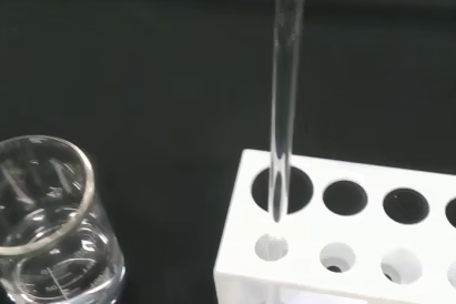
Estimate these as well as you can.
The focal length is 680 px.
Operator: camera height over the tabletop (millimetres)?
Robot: about 361 millimeters
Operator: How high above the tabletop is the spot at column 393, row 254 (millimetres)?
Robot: about 85 millimeters
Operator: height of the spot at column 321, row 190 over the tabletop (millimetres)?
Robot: about 89 millimeters
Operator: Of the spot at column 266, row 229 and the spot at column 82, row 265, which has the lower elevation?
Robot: the spot at column 82, row 265
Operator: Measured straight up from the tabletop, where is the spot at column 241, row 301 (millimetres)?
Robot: about 55 millimeters
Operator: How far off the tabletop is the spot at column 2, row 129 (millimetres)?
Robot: about 0 millimeters
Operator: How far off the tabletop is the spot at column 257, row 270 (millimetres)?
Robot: about 89 millimeters
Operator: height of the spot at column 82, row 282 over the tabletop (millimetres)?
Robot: about 44 millimeters
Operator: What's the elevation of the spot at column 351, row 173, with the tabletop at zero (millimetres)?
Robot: about 89 millimeters
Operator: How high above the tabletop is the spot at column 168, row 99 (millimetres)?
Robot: about 0 millimeters
